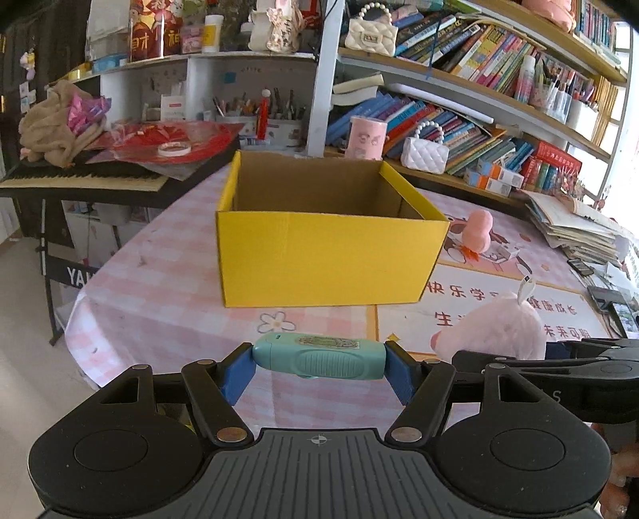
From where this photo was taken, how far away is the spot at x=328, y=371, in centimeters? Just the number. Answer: 12.4
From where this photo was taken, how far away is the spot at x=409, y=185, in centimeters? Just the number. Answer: 38.0
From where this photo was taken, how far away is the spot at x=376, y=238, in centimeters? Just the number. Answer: 29.2
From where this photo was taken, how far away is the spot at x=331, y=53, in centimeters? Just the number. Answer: 57.4
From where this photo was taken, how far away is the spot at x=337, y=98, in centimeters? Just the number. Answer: 68.0
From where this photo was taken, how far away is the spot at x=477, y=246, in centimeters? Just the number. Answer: 46.7
